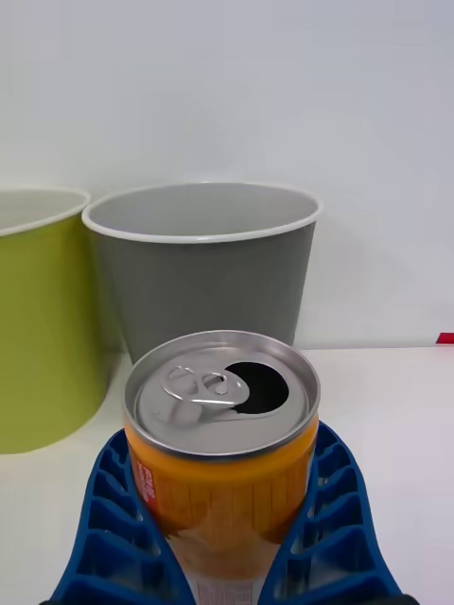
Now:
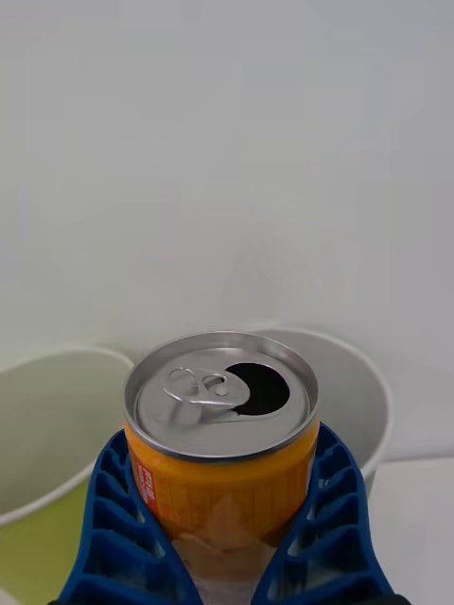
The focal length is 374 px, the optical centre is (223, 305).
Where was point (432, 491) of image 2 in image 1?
[362, 364]
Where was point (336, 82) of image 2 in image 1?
out of view
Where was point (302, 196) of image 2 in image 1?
[257, 28]
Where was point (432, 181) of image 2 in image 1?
[377, 27]
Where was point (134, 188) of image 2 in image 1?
out of view
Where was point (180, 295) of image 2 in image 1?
[136, 127]
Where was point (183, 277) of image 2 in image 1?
[140, 106]
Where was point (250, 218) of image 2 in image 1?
[208, 48]
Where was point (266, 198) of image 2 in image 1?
[224, 27]
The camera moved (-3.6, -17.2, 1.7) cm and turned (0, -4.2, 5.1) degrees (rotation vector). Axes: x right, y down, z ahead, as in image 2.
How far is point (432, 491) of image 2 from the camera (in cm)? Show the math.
Match in image 1: (362, 364)
Lens distortion: small
Corrected for the turn = (362, 364) rotated by (0, 4.2, -5.1) degrees = (399, 352)
Shift in y = 352 - 491 = -139 px
Pixels from centre = 352 - 305 = 47 px
Depth = (focal length × move down - pixels from centre × move ahead) / shift = (374 × (-17.2) - 47 × 1.7) / (-139) = (-6432.8 - 79.9) / (-139) = -6512.7 / (-139) = 46.9 cm
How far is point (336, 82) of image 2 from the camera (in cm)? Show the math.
Match in image 1: out of view, so can't triangulate
Depth ≈ 29.5 cm
